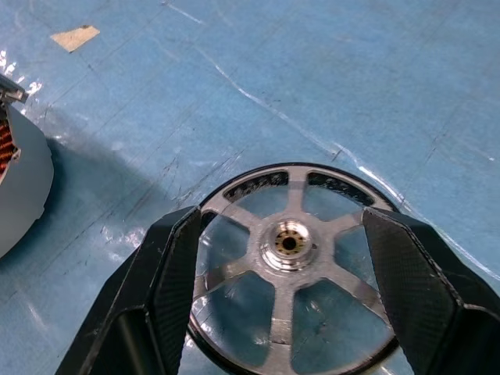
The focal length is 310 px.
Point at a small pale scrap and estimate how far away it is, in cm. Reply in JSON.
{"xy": [72, 39], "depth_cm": 21.0}
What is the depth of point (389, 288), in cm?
8.5
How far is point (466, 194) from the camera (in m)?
0.136
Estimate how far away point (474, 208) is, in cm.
13.2
